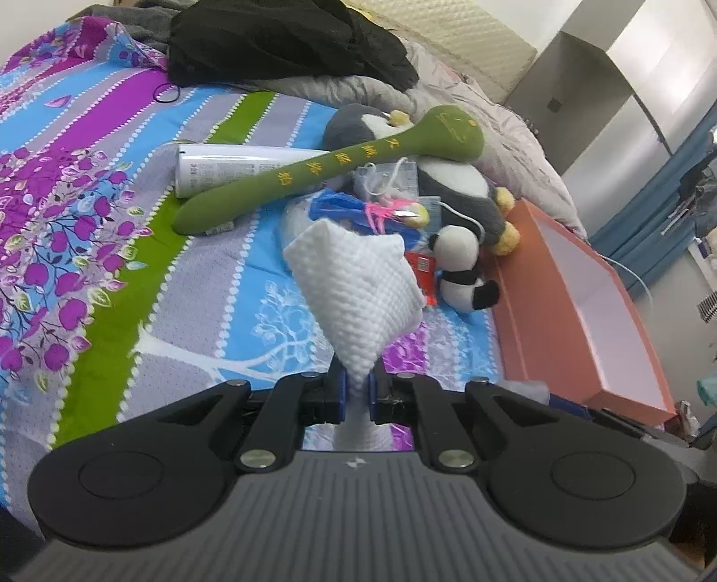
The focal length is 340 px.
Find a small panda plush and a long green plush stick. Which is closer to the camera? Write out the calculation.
Small panda plush: at (454, 245), depth ≈ 37.4 cm
Long green plush stick: at (447, 132), depth ≈ 42.5 cm
Comparison: 37.4 < 42.5
Closer: small panda plush
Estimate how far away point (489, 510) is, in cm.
4.4
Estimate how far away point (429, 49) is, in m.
1.538
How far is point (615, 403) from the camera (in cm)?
26.1
